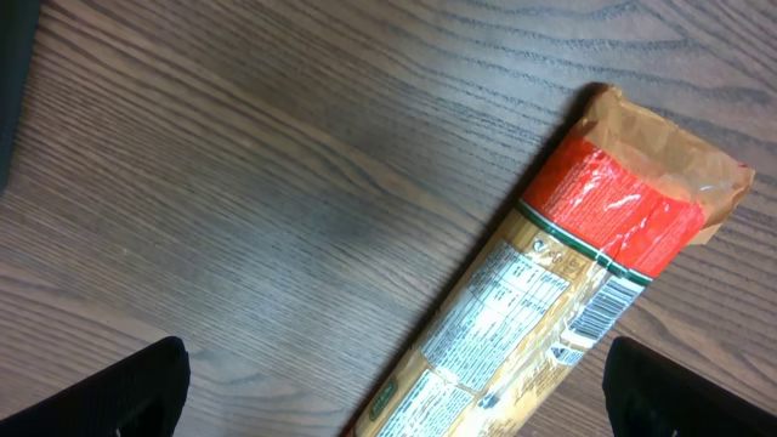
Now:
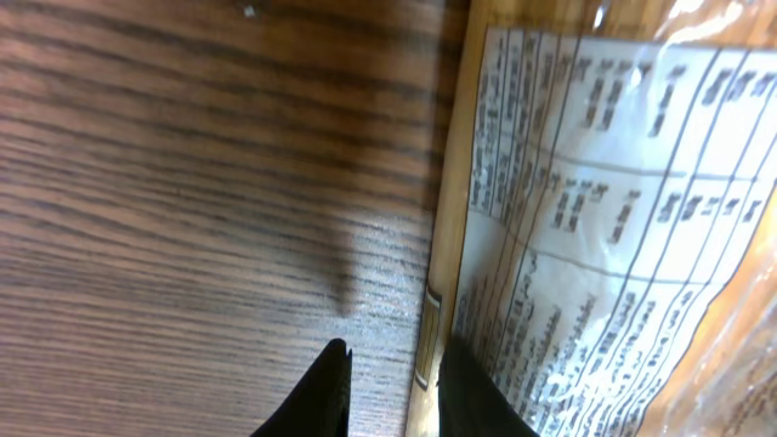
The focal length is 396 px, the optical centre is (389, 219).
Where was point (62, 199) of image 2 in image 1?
[394, 268]
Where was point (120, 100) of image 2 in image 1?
[440, 244]
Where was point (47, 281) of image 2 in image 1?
[362, 295]
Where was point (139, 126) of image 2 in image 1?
[440, 254]
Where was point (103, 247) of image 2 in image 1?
[396, 289]
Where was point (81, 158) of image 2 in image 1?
[412, 257]
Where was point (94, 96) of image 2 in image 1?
[432, 241]
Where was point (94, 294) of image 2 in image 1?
[377, 305]
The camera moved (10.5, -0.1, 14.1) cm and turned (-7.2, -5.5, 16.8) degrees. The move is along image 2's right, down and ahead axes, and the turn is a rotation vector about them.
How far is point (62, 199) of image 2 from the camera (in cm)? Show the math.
In image 1: (394, 268)
Lens distortion: small
Corrected for the turn = (394, 268) rotated by (7.2, 5.5, -16.8) degrees = (438, 210)
Parallax in x = 438 − 62 = 376 px
Pixels from centre = 438 − 389 = 49 px
Depth = (focal length × move right − pixels from centre × move ahead) ÷ parallax = (396 × 10.5 − 49 × 14.1) ÷ 376 = (4158 − 690.9) ÷ 376 = 3467.1 ÷ 376 = 9.2 cm
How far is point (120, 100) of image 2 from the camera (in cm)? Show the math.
In image 1: (440, 244)
Lens distortion: small
Corrected for the turn = (440, 244) rotated by (7.2, 5.5, -16.8) degrees = (477, 173)
Parallax in x = 477 − 120 = 357 px
Pixels from centre = 477 − 389 = 88 px
Depth = (focal length × move right − pixels from centre × move ahead) ÷ parallax = (396 × 10.5 − 88 × 14.1) ÷ 357 = (4158 − 1240.8) ÷ 357 = 2917.2 ÷ 357 = 8.2 cm
